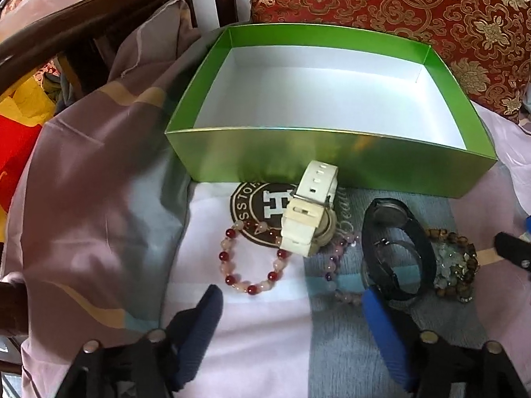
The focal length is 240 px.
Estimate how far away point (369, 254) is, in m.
0.17
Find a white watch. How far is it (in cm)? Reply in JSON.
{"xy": [309, 220], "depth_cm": 14.6}
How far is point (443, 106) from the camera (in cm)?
22.7
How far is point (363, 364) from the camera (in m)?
0.15
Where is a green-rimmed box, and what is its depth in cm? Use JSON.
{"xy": [276, 98], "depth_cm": 26.7}
